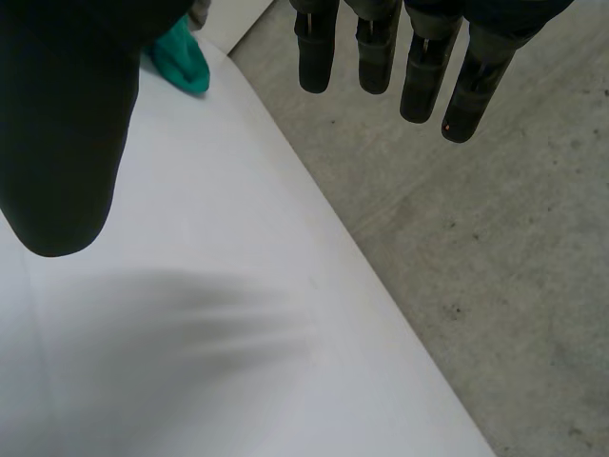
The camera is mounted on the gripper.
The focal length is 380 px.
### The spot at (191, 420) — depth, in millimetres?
About 200 millimetres from the camera.

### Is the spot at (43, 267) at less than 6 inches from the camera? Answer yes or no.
No

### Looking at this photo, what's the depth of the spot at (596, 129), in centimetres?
Somewhere near 52.2 centimetres.

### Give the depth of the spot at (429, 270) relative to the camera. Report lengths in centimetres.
61.4 centimetres, roughly.

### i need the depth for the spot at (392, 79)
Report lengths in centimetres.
Looks like 69.6 centimetres.

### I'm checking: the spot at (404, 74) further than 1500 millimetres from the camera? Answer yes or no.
No

